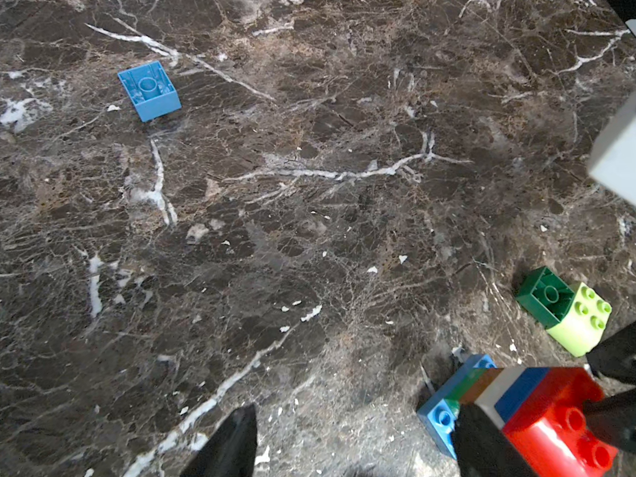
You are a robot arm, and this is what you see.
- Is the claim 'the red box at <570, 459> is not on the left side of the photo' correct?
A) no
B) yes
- B)
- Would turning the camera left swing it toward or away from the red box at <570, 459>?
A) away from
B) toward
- A)
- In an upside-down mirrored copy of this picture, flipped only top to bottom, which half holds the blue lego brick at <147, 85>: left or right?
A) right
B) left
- B)
